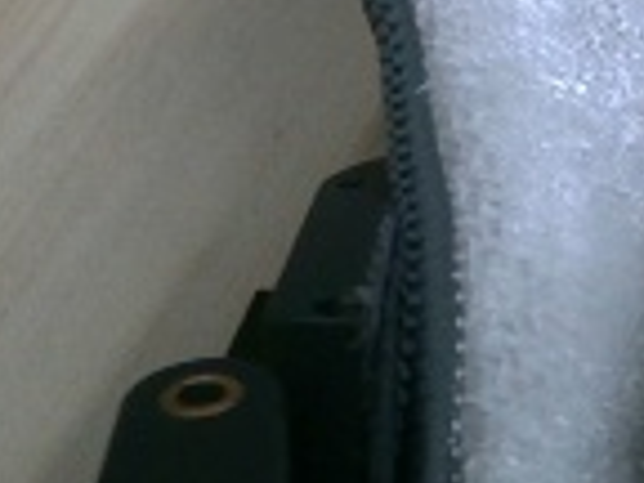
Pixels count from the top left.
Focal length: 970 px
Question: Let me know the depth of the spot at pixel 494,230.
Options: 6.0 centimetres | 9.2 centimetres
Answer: 9.2 centimetres

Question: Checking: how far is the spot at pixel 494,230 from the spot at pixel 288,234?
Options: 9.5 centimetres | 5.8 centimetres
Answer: 5.8 centimetres

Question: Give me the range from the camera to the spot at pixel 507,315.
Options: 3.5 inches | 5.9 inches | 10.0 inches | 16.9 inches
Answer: 3.5 inches

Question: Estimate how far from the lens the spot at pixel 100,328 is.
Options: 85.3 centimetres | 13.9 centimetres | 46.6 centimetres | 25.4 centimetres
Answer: 13.9 centimetres

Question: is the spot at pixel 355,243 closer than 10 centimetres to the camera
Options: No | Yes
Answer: Yes

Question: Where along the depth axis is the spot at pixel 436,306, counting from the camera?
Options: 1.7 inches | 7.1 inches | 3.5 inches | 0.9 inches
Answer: 3.5 inches

